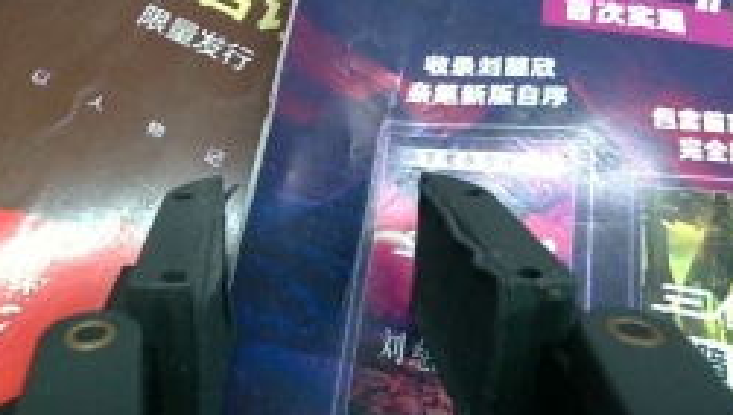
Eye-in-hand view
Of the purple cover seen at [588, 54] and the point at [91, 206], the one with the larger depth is the purple cover seen at [588, 54].
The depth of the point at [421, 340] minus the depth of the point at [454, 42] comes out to -1.6 inches.
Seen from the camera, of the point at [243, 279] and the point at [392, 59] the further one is the point at [392, 59].
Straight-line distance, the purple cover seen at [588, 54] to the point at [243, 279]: 3.5 inches.
